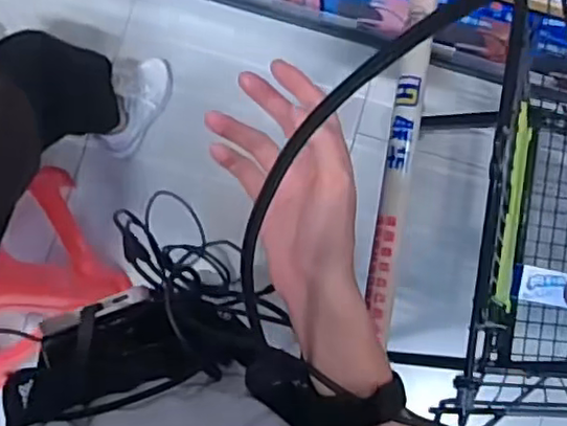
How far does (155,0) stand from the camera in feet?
5.514

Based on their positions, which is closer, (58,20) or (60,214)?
(60,214)

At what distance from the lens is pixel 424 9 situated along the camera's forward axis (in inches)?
23.38

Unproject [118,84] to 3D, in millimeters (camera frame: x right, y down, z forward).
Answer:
(-371, -296, 1620)

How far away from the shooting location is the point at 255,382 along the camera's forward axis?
0.463 m

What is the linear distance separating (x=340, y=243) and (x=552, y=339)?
32.28 inches

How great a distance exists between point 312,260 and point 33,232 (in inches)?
50.31

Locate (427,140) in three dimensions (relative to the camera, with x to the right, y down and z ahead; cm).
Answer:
(35.1, -17.6, 156.7)

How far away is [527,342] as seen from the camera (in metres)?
1.089

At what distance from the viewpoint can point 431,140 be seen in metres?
1.558

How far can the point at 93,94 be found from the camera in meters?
1.366

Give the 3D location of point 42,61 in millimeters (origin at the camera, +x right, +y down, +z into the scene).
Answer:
(-412, -263, 1245)

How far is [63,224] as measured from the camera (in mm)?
1484

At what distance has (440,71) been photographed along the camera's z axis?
1.530 metres

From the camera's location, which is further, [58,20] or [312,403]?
[58,20]

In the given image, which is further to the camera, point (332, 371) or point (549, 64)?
point (549, 64)

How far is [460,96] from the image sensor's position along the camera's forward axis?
1515 mm

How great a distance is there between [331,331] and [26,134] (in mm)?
843

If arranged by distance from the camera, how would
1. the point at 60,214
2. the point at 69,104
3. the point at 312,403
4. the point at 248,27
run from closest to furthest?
the point at 312,403
the point at 69,104
the point at 60,214
the point at 248,27

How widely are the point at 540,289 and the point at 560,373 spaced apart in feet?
0.499

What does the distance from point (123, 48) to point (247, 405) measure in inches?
53.05

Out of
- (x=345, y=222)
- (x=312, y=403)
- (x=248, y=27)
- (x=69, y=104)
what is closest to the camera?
(x=345, y=222)

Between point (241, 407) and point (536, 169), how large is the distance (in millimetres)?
861
